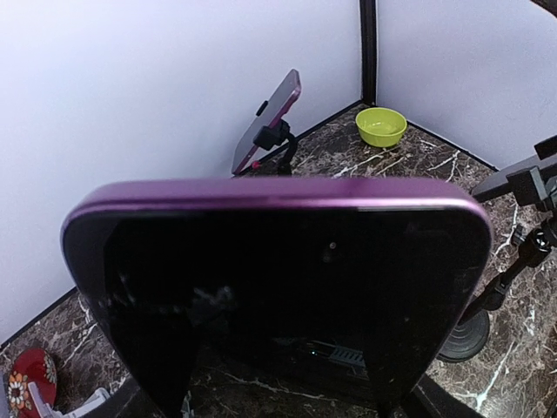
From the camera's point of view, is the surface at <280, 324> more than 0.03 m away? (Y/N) Y
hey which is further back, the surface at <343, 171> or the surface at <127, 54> The surface at <343, 171>
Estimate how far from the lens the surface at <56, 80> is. 0.334 m
